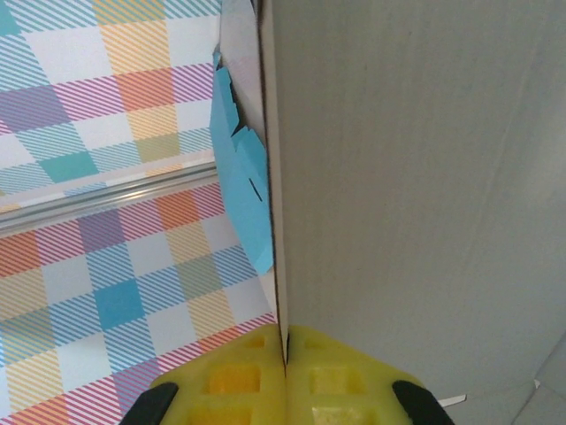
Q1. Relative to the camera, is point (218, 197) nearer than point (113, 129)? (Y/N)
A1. N

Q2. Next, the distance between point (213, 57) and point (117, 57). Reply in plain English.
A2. They're about 14.6 cm apart.

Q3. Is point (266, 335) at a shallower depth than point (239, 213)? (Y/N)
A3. Y

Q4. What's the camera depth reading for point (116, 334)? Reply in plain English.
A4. 71.7 cm from the camera.

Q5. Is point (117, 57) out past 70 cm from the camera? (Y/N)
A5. N

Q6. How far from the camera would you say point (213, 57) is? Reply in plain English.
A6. Roughly 56.5 cm.

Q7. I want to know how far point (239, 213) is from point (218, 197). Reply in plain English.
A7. Around 28.4 cm.

